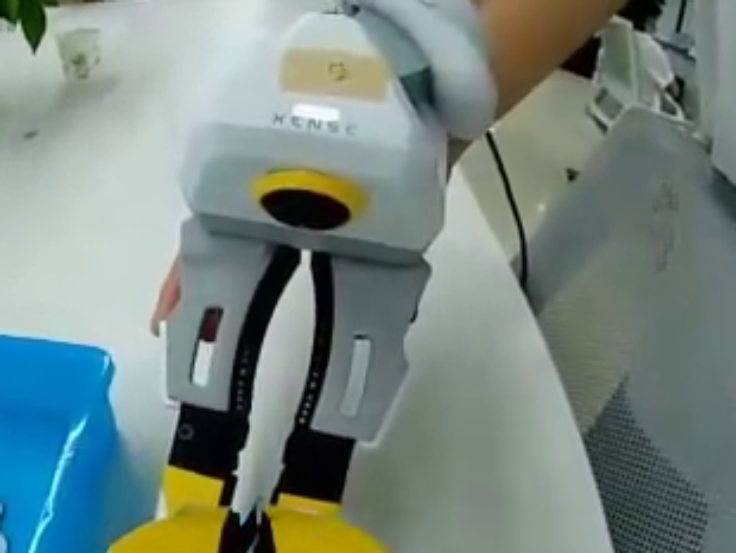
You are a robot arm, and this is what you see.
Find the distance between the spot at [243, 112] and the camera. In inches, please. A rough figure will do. The depth is 4in.
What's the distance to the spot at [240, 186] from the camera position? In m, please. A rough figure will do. I'd estimate 0.12m.
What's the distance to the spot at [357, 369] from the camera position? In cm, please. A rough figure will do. Around 16cm.
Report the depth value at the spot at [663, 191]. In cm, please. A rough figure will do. It's 29cm away.
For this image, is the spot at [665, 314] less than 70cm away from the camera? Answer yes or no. yes
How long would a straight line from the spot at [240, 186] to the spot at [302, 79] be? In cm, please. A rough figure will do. Approximately 3cm.
